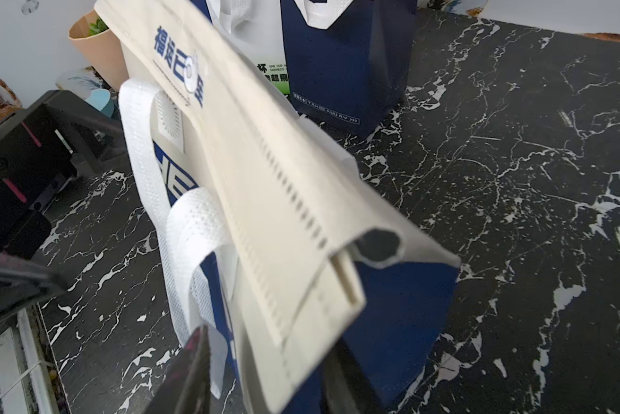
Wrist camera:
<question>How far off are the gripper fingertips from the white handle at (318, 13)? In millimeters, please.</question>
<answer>Approx. 278 mm</answer>
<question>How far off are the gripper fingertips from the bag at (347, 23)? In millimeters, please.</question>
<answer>Approx. 285 mm</answer>
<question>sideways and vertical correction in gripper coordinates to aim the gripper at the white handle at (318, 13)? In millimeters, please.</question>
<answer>Right: 47 mm; up: 70 mm</answer>
